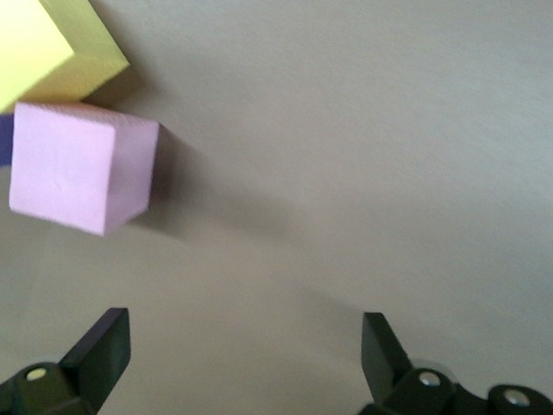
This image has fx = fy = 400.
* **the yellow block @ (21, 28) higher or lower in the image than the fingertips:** Higher
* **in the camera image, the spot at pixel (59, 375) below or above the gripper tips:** Below
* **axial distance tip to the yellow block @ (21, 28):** 5cm
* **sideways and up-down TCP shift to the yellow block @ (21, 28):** Left 12cm, up 14cm
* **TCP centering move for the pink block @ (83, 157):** Left 9cm, up 7cm
